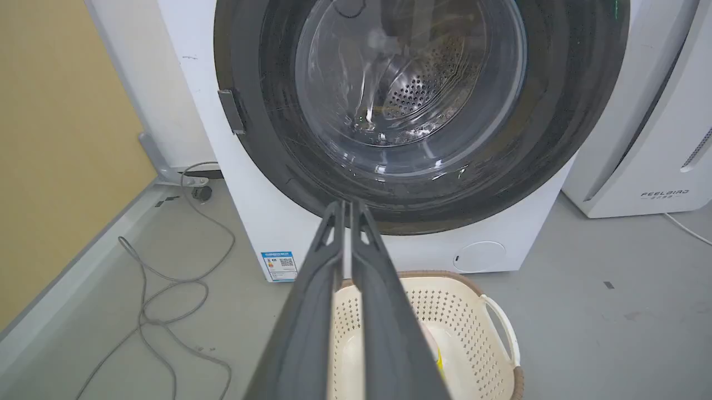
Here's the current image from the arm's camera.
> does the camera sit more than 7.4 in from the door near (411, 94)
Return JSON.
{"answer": true}
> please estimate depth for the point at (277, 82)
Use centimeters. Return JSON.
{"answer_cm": 36.4}
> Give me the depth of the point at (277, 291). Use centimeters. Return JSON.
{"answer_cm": 67.4}
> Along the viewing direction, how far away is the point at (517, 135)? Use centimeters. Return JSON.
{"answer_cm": 37.7}
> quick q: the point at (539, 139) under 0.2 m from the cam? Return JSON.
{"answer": false}
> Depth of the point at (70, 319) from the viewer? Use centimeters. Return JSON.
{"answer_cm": 64.8}
